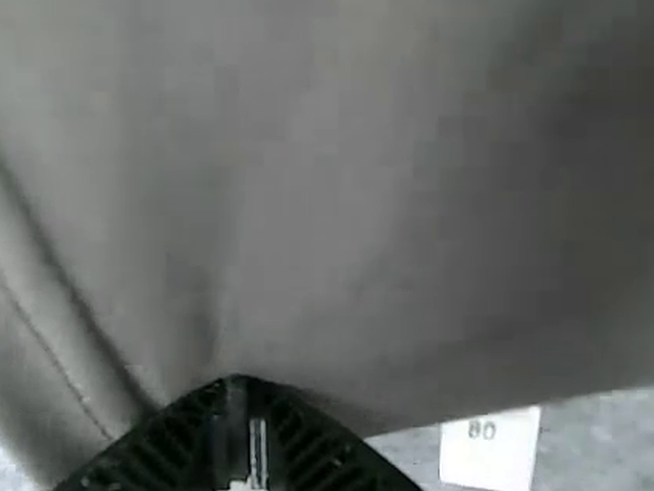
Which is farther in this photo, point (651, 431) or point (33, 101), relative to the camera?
point (651, 431)

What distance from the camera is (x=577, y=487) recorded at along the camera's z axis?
141 millimetres

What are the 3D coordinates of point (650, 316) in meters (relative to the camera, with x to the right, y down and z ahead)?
(0.052, 0.012, 0.120)

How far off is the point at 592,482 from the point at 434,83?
3.48 inches

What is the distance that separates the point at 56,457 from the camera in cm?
12.2

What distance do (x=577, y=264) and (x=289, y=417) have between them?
0.05 meters

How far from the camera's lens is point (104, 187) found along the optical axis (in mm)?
99

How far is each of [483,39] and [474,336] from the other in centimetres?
4.9

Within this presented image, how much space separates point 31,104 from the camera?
91 mm

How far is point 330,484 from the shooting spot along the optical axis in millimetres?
96

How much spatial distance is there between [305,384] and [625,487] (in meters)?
0.07

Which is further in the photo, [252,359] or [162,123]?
[252,359]

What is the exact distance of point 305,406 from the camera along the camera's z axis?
0.11 metres

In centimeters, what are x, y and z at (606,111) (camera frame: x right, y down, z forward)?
(3.8, -1.8, 10.2)

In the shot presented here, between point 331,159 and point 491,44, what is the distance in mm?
25

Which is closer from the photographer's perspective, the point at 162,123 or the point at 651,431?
the point at 162,123

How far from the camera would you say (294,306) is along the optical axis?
11.4cm

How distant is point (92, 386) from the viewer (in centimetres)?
11.6

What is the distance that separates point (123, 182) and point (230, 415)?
44mm

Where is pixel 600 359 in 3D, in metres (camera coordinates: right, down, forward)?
(0.046, 0.019, 0.123)

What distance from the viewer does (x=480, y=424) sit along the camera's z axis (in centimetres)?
12.9
